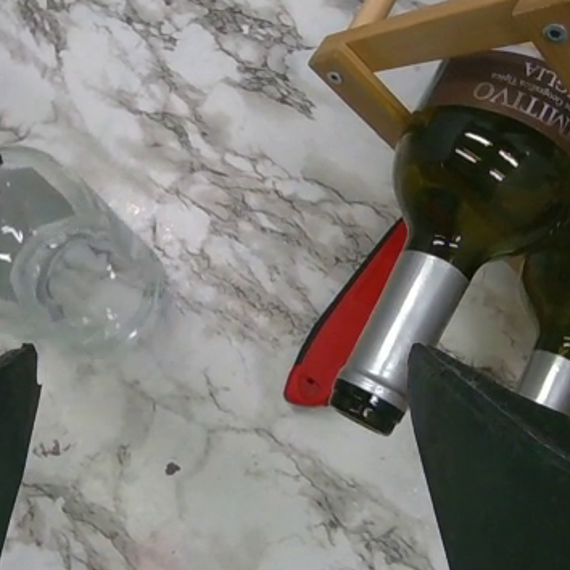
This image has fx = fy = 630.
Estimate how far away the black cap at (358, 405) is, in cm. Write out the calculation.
True span ≈ 2.6 cm
Edge pixels: (332, 392), (397, 424)
Span in the image = √((397 - 332)² + (424 - 392)²) = 72 px
Depth = focal length · true span / span in the image = 630 · 2.6 / 72 = 22.8 cm
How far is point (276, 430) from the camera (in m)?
0.40
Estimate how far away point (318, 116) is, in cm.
44.7
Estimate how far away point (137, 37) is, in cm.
48.7
